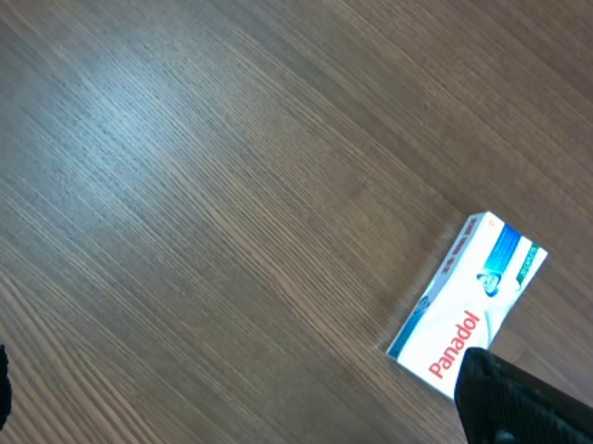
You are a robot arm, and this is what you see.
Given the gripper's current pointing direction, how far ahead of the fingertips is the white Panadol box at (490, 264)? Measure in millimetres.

That'd be 190 millimetres.

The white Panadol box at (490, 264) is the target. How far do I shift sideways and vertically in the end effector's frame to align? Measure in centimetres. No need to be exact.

Shift 17 centimetres right and 10 centimetres down.

